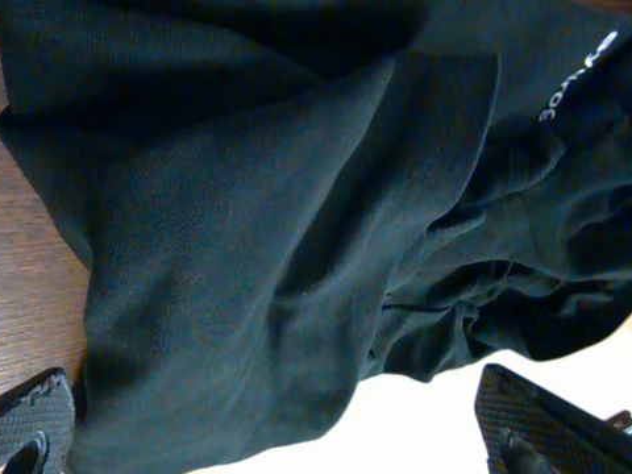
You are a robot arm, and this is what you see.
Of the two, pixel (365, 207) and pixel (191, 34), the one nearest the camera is pixel (191, 34).
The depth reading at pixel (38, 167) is 11.5 cm.
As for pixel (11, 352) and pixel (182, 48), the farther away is pixel (11, 352).
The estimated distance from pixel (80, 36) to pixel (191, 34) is 3.0 cm.
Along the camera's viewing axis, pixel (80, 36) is 11.0 cm out.
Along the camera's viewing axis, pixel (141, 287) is 12.4 cm out.
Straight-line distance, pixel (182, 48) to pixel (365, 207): 9.0 cm.
